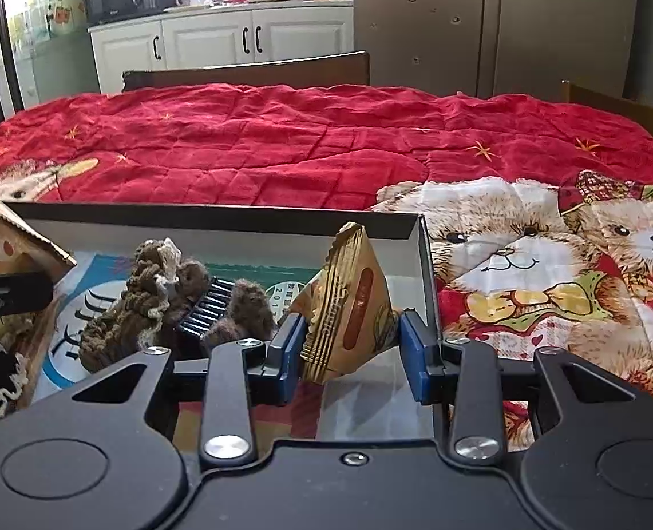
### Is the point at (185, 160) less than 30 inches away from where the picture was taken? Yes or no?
yes

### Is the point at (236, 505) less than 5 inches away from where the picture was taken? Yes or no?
yes

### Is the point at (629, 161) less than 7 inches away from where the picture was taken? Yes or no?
no

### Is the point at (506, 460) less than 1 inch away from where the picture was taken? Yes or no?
no

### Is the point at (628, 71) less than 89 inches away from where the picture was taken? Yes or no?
yes

